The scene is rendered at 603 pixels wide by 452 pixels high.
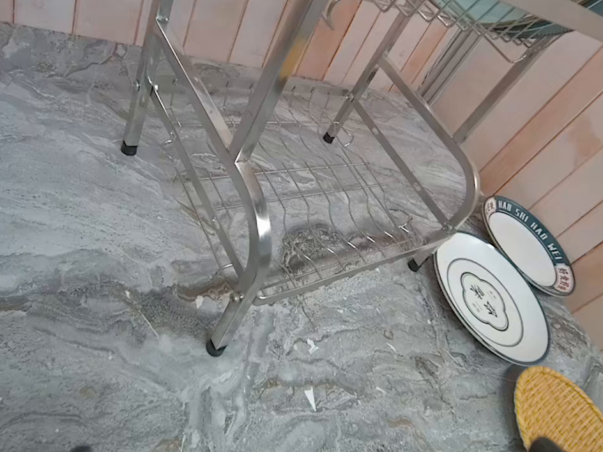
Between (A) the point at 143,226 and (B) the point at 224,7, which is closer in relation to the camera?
(A) the point at 143,226

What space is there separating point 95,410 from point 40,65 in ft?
1.20

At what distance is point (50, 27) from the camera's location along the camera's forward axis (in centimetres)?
54.8

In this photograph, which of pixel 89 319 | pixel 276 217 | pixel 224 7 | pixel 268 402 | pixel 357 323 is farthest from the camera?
pixel 224 7

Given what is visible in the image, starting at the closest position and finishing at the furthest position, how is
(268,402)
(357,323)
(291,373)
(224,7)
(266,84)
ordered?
(266,84), (268,402), (291,373), (357,323), (224,7)

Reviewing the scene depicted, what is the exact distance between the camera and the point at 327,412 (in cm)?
39.4

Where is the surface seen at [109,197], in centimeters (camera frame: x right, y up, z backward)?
(-18.7, 2.6, -42.2)

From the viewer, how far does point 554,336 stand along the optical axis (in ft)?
2.10

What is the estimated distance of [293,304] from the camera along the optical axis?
45.0 centimetres

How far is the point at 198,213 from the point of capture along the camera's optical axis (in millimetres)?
461

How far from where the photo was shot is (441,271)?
1.918ft

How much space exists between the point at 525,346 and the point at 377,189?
28.6cm

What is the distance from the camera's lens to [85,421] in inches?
11.99

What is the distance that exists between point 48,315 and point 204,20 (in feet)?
1.51

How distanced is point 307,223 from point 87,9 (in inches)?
14.98

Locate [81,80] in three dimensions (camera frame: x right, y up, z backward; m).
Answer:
(-0.253, 0.157, -0.498)

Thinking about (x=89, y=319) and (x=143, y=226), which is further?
(x=143, y=226)

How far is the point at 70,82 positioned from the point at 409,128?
1.950 feet

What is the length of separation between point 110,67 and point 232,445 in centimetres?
43.4

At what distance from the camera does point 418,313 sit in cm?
53.1

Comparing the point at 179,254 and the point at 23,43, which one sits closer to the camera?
the point at 179,254

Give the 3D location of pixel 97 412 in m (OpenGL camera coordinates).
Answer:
(-0.146, -0.125, -0.312)

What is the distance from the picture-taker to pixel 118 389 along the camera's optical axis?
326 mm
